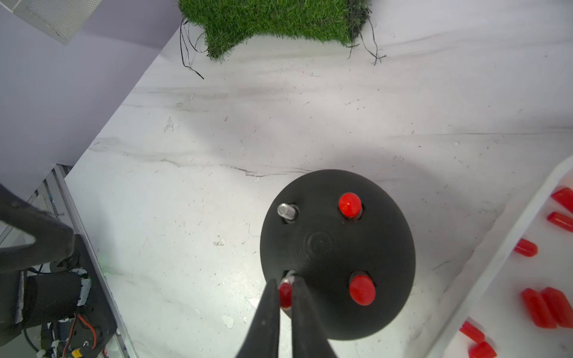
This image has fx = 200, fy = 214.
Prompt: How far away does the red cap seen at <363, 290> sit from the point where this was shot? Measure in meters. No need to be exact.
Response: 0.10 m

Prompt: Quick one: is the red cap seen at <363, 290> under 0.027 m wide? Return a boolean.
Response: true

